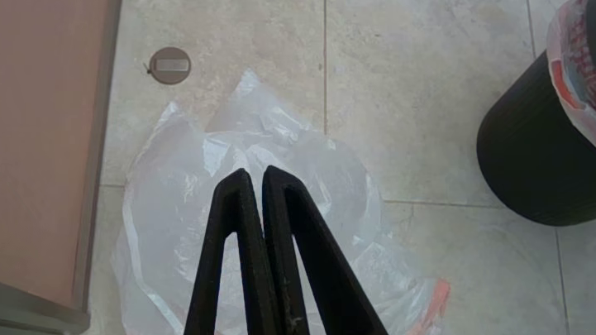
Q1. What's the depth of point (92, 163) in this frame?
A1. 0.643 m

Q2. Please tell me the depth of point (575, 158) as seen from the camera.
A2. 0.606 m

Q3. am i right that point (55, 272) is further from camera than point (254, 144)
True or false?
A3. false

Q4. Give the depth of point (439, 102) relative to the camera.
A4. 0.845 m

Q5. Between point (575, 158) and point (55, 272), how far is it?
A5. 0.541 m

Q6. Please compare point (93, 275) and point (394, 85) and say which is nearer to the camera.
A6. point (93, 275)

